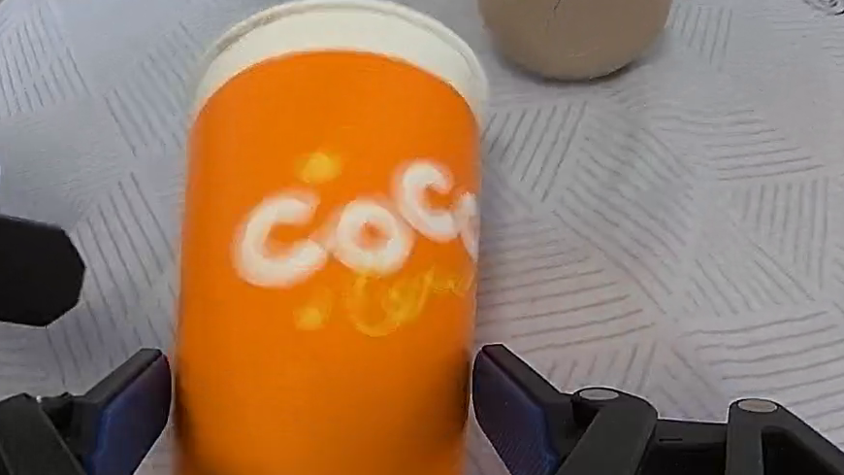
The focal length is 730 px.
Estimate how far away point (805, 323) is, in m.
0.182
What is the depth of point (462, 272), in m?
0.147
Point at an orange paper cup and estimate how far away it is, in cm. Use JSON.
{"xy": [330, 281], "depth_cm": 13.4}
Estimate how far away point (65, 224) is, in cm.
26.3
